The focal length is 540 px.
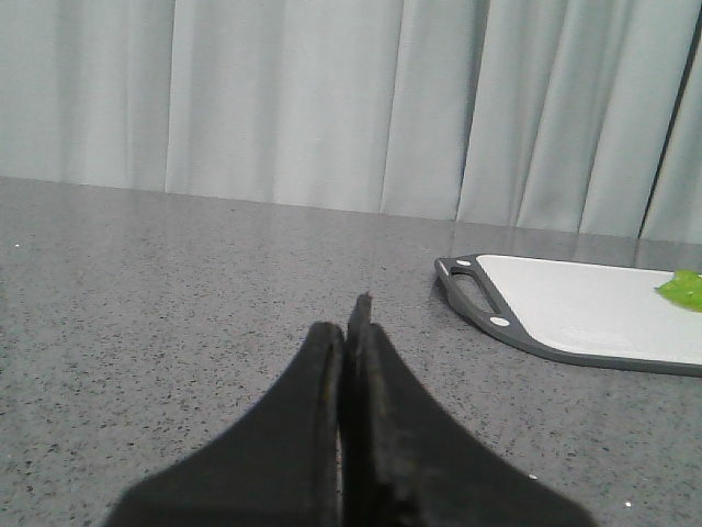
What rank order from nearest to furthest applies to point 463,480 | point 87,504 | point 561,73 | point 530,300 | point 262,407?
point 463,480 < point 262,407 < point 87,504 < point 530,300 < point 561,73

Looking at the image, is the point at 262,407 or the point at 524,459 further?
the point at 524,459

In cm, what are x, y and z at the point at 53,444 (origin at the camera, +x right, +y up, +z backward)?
(-14.3, -9.8, -26.0)

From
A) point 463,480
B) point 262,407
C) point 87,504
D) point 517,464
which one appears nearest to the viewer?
point 463,480

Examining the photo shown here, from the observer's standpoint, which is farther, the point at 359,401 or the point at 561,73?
the point at 561,73

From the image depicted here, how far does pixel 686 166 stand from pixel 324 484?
0.89m

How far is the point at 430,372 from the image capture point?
361mm

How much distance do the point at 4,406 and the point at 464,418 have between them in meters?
0.25

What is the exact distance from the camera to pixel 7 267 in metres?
0.47

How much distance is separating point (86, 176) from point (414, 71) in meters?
0.49

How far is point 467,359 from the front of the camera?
0.38 metres

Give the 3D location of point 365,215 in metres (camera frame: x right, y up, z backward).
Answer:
(0.020, 0.034, -0.785)

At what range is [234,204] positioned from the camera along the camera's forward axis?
0.77 m

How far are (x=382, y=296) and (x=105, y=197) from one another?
45.5cm

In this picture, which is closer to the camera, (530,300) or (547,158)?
(530,300)

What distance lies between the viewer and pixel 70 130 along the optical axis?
76.9cm

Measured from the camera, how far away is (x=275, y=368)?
13.66 inches

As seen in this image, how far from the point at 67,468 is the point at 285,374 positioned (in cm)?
20.5

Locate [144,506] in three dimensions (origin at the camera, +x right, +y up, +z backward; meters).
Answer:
(-0.021, -0.026, -0.054)

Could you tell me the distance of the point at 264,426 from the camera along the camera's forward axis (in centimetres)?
7.7

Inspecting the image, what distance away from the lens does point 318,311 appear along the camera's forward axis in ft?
1.45

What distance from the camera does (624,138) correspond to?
77.9cm

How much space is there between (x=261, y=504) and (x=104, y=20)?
2.637 ft
